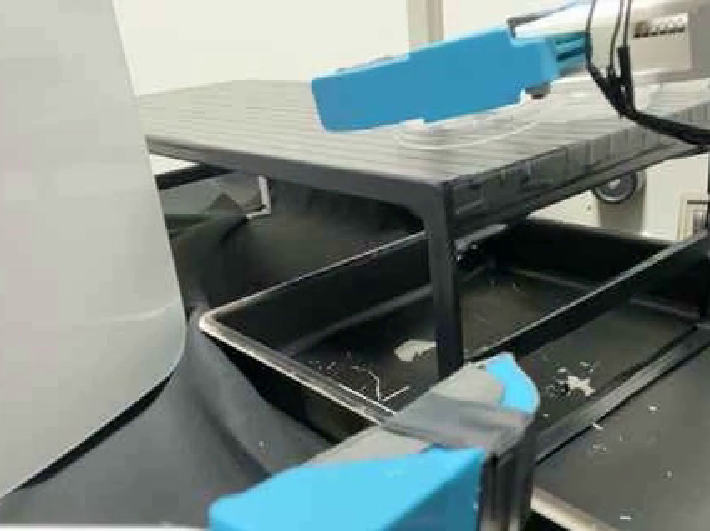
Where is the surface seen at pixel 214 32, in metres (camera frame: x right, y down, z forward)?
(-0.184, -0.307, 1.024)

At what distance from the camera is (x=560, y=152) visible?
309 mm

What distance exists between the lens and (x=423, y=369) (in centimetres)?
44.9

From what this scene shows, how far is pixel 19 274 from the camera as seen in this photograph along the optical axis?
1.285 ft

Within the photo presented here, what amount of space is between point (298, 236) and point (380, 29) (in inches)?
15.29

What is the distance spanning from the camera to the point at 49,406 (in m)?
0.410

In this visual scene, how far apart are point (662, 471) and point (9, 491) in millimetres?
321

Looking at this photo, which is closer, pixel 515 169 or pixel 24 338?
pixel 515 169

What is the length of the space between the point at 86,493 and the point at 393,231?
38.9 cm

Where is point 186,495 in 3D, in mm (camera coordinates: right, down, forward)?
(-81, 111, 364)

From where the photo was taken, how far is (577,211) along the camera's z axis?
610mm

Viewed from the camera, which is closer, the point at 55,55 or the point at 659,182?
the point at 55,55

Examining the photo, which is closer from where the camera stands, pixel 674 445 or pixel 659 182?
pixel 674 445

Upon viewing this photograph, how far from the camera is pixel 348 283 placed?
0.522 metres

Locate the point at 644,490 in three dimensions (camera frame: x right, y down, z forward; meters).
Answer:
(0.126, 0.098, 0.317)

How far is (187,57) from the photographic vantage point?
1036mm

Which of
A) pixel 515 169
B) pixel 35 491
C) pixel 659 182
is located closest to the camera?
pixel 515 169

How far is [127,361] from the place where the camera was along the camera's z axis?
452 mm

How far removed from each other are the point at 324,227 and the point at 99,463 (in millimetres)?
375

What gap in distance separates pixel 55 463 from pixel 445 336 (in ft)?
0.773

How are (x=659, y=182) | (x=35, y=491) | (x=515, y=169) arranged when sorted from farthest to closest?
1. (x=659, y=182)
2. (x=35, y=491)
3. (x=515, y=169)

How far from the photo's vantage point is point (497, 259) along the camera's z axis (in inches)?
23.33

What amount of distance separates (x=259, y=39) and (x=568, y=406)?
0.774 metres
